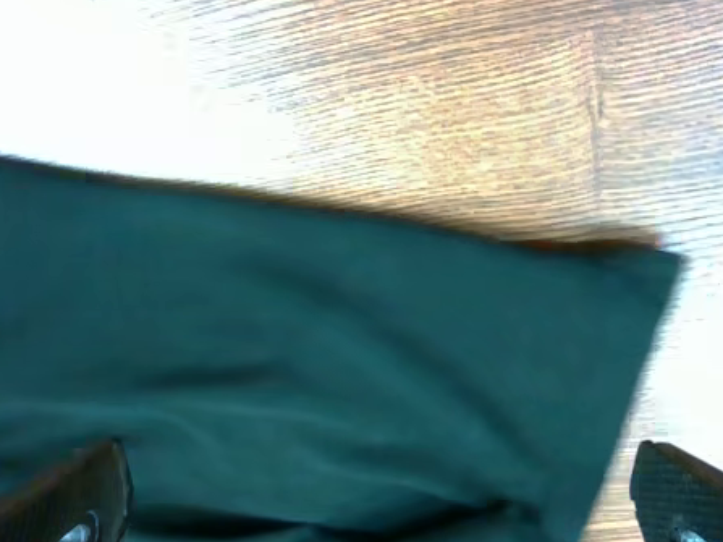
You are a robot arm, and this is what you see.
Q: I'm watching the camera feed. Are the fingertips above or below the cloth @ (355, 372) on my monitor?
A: below
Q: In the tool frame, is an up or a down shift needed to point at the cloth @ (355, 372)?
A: down
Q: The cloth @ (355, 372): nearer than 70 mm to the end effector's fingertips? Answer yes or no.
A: no
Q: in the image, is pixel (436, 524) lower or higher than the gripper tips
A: lower
